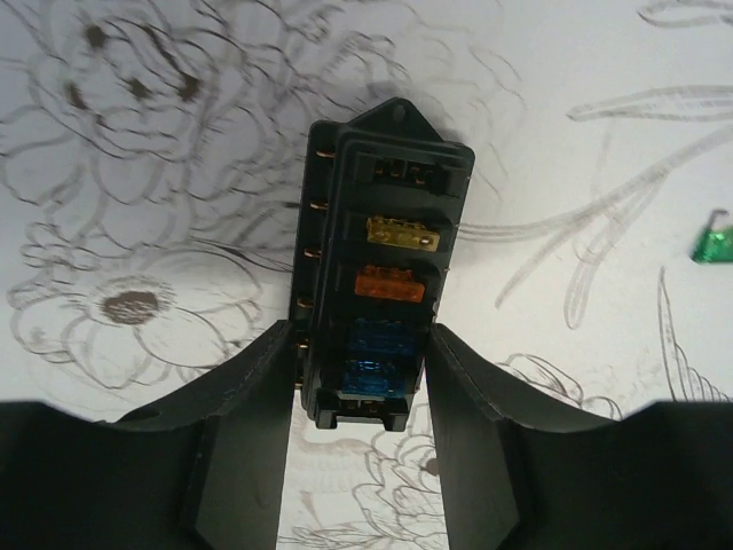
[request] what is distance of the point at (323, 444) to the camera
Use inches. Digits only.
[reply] 8
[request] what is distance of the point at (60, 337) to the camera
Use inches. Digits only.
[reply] 7
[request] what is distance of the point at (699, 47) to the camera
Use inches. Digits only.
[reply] 5
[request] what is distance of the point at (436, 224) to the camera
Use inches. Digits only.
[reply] 5
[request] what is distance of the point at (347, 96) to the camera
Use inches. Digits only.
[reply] 6
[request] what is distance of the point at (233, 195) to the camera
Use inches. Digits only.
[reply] 6
